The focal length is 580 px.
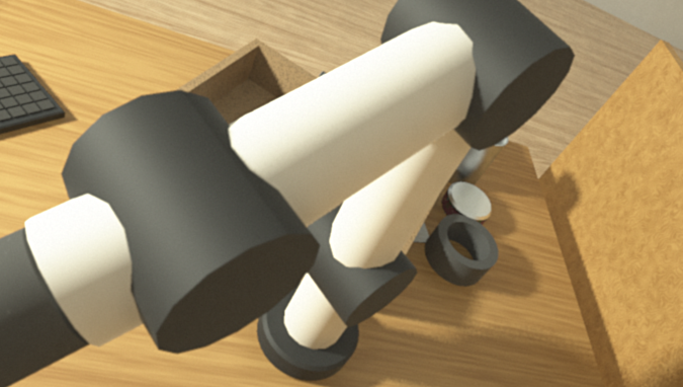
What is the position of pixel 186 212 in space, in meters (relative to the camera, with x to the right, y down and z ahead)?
(-0.071, 0.009, 0.272)

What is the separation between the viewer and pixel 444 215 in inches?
39.38

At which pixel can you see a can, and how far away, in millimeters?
(466, 202), 989 millimeters

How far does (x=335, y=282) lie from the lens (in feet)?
1.927

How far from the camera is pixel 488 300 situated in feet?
2.964

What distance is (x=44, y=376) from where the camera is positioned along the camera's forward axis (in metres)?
0.604

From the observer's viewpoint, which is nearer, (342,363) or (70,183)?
(70,183)

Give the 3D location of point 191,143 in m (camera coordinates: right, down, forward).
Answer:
(-0.074, -0.025, 0.294)

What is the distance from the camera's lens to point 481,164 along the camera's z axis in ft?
3.370

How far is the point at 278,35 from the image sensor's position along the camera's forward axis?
2.286m

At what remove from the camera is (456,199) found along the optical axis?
0.985 m

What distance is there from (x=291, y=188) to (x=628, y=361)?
0.860m

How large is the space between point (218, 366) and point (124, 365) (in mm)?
100

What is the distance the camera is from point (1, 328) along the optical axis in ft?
0.870

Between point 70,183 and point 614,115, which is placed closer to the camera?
point 70,183

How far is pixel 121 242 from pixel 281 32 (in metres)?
2.134

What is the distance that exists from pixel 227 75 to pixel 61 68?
242 mm

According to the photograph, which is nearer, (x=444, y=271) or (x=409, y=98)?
(x=409, y=98)
